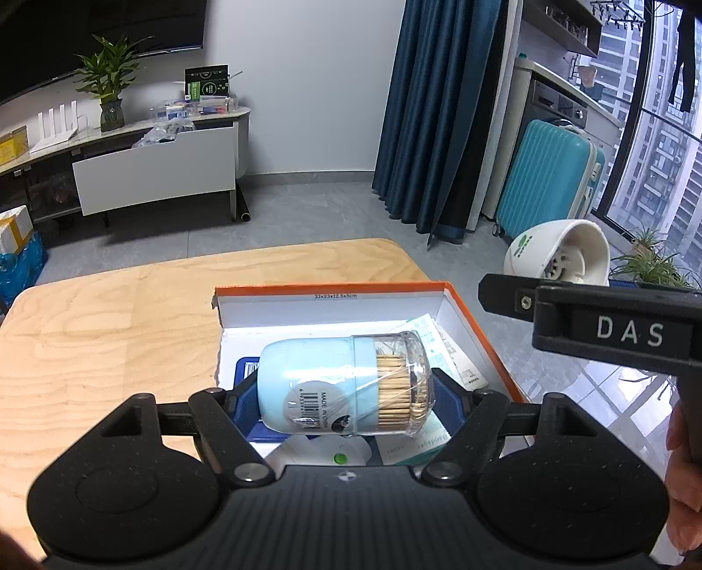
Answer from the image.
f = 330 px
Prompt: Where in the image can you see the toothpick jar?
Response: column 346, row 388

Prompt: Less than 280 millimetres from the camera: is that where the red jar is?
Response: not in frame

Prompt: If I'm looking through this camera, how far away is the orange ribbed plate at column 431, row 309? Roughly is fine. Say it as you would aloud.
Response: not in this picture

